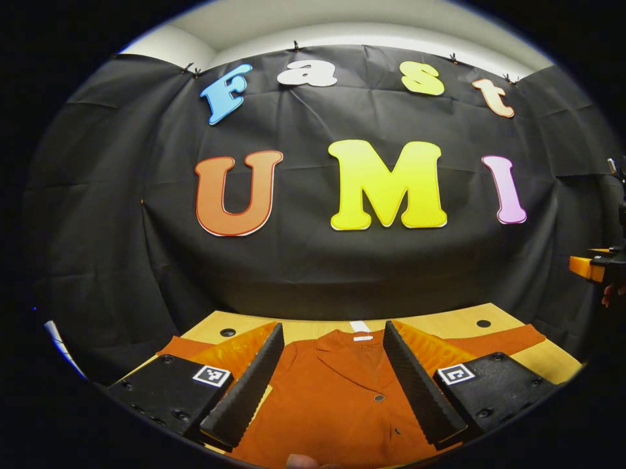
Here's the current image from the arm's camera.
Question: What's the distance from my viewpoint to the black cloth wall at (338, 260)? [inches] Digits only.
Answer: 21.8

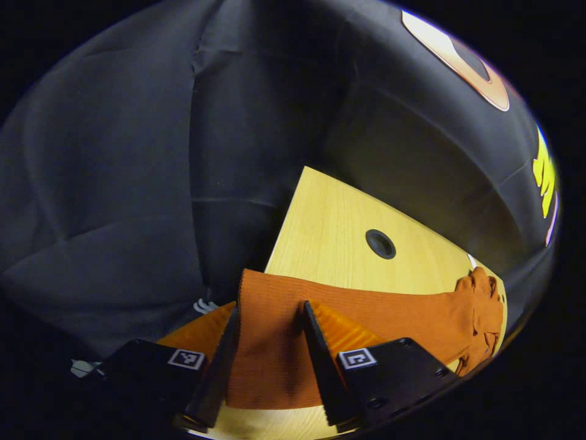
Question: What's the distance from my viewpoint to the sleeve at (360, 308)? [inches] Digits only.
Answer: 5.4

